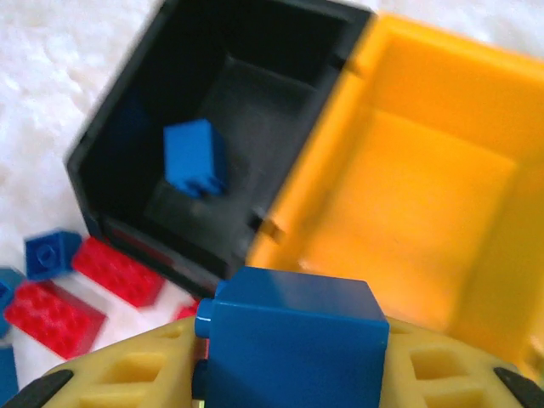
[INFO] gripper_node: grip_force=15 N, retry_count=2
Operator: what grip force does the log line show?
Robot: The log shows a grip force of 15 N.
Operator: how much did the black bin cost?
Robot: can't tell from the photo
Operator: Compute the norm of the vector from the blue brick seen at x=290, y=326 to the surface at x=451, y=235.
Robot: 17.6 centimeters.
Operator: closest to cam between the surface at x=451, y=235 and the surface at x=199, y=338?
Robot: The surface at x=199, y=338.
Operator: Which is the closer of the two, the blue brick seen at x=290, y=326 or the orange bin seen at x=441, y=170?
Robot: The blue brick.
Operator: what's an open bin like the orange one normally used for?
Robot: It's normally used for holding or sorting small items.
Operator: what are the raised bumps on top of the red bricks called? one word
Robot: Studs
